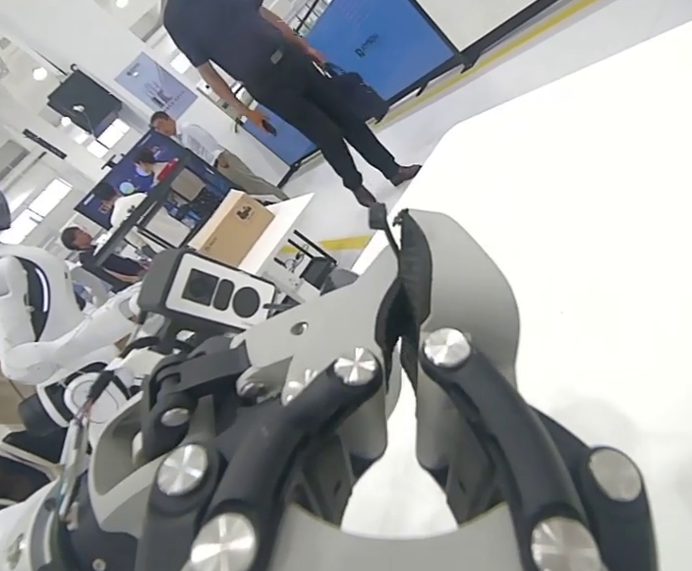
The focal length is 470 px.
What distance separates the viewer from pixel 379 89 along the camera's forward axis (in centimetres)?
361.9

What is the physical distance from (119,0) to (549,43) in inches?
197.14

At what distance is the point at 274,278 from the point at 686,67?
54.61 inches

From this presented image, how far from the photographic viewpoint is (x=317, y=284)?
251.0 centimetres

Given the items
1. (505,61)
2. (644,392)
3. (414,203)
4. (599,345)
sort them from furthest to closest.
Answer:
1. (505,61)
2. (414,203)
3. (599,345)
4. (644,392)

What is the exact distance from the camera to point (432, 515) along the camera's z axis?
278 millimetres

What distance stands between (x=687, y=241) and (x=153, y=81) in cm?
511.9

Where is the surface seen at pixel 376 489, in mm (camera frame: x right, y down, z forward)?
(28, 146, 331)

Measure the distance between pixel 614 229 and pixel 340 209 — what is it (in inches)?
116.68

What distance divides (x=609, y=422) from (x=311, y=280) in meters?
2.356

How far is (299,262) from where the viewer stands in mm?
2810

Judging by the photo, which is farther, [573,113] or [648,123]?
[573,113]

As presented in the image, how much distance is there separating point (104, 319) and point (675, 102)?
1.465m

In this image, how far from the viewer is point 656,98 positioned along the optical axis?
31.6 centimetres

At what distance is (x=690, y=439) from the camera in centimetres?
18.1

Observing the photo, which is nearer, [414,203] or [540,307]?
[540,307]

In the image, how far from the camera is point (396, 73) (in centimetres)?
334.1

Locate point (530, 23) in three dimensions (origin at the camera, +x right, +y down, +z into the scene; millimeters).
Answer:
(1075, -1512, 2291)

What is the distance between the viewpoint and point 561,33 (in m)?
1.916

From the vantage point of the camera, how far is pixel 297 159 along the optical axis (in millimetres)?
5208

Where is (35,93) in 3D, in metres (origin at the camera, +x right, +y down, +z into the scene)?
(-3.253, -2.089, 5.084)

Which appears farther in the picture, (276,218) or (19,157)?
(19,157)

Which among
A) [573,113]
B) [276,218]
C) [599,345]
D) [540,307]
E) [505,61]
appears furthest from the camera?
[505,61]
